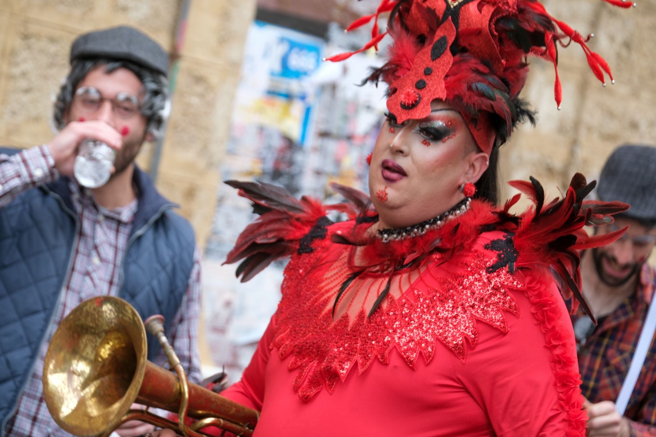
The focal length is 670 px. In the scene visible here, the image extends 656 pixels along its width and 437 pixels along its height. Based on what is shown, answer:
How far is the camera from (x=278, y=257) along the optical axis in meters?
2.41

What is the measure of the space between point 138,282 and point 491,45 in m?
1.77

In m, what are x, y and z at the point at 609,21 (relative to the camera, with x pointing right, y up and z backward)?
(2.04, 1.43, -4.85)

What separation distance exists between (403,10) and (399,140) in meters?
0.45

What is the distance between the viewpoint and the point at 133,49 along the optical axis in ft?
9.97

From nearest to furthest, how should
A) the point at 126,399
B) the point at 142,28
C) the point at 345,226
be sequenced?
the point at 126,399
the point at 345,226
the point at 142,28

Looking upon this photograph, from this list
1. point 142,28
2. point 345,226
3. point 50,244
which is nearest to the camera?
point 345,226

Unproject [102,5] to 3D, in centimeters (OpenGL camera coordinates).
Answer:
(-139, 132, -414)

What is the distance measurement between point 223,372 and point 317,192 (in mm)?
2293

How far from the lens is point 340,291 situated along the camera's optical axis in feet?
6.54

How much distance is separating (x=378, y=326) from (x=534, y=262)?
46 centimetres

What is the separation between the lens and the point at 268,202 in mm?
2418

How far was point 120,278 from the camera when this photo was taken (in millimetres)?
2852

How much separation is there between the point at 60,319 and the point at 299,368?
125 centimetres

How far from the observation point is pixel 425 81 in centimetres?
192

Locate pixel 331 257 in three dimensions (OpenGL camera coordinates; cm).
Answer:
(1, -13, -222)

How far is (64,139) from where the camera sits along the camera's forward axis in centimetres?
276

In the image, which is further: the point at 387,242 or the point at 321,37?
the point at 321,37

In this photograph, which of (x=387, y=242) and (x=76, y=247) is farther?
(x=76, y=247)

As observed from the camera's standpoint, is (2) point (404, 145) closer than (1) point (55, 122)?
Yes

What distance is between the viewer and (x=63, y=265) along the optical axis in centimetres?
277

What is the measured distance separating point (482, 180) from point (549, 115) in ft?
10.1

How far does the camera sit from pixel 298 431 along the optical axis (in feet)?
6.10
